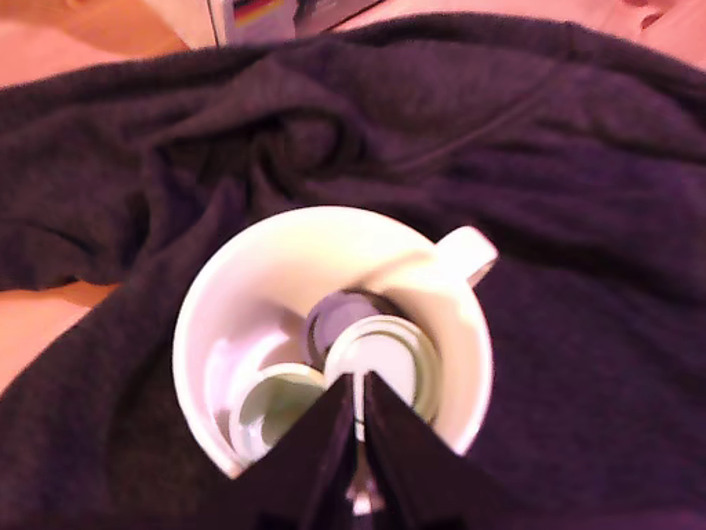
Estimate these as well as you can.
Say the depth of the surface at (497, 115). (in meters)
About 0.266 m.

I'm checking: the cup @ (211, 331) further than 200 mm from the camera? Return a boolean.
False

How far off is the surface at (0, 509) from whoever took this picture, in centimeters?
About 19.5 cm.

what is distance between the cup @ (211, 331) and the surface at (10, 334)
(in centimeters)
About 11.5 cm.

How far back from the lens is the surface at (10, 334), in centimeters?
About 23.4 cm.

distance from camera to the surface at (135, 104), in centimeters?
About 25.7 cm.

